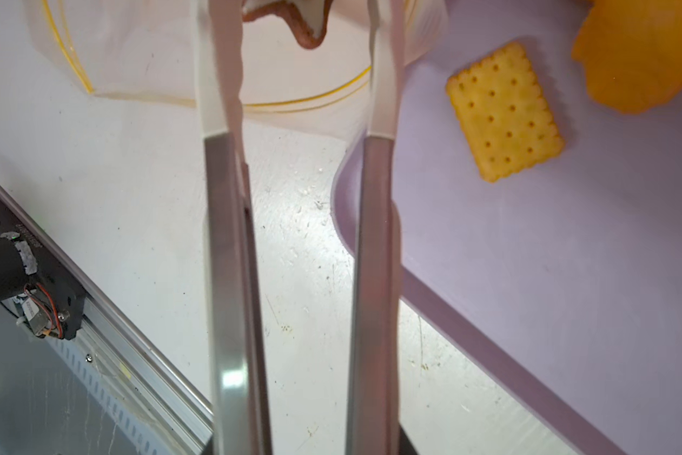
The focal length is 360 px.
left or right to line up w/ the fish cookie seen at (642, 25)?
Should be right.
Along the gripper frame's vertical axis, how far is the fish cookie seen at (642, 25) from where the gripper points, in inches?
Move the gripper 3.5 in up.
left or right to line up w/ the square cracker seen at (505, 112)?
Should be right.
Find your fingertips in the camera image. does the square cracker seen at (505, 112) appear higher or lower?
In the camera image, the square cracker seen at (505, 112) appears higher than the fingertips.
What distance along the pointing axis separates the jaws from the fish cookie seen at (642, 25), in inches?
Around 3.3 in to go.
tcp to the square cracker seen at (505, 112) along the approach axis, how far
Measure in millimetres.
About 100 mm along the axis.
